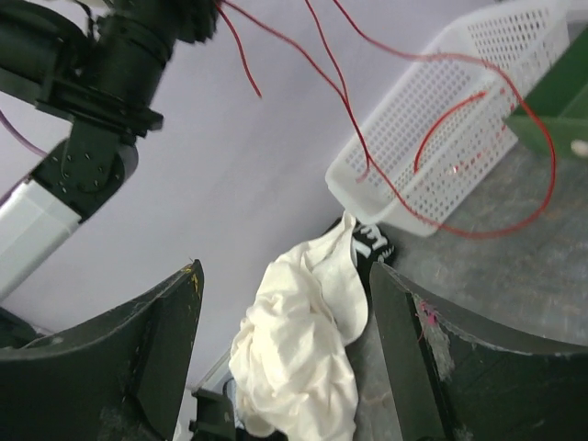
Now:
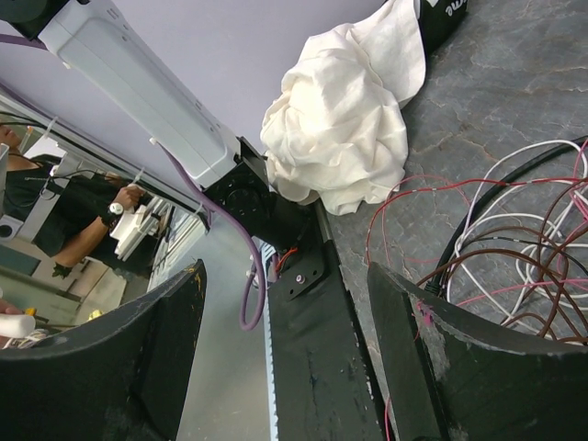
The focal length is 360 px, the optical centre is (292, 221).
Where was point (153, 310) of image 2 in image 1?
on the gripper
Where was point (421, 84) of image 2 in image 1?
[365, 323]
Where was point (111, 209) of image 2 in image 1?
hidden
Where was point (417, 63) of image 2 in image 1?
[360, 301]
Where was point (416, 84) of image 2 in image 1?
[361, 321]
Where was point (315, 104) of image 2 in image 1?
[273, 356]
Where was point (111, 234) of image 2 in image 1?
hidden
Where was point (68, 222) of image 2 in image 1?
hidden
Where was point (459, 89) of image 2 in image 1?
hidden
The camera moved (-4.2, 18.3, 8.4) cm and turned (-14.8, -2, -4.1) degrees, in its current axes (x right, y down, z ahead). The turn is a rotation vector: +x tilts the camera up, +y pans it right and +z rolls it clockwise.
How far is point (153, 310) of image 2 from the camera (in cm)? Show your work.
Same point in image 1: it moves with the camera, so can't triangulate
Depth ≈ 9.5 cm
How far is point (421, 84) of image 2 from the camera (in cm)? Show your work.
Same point in image 1: (365, 323)
Lens distortion: small
Without the rotation = (365, 323) rotated by (14.8, 2, 4.1) degrees = (371, 233)
Disparity in y = 233 - 84 = 149 px
Pixels from centre = 233 - 221 = 12 px
Depth = (focal length · move down - pixels from centre · move ahead) / disparity = (360 · 18.3 - 12 · 8.4) / 149 = (6588 - 100.8) / 149 = 6487.2 / 149 = 43.5 cm
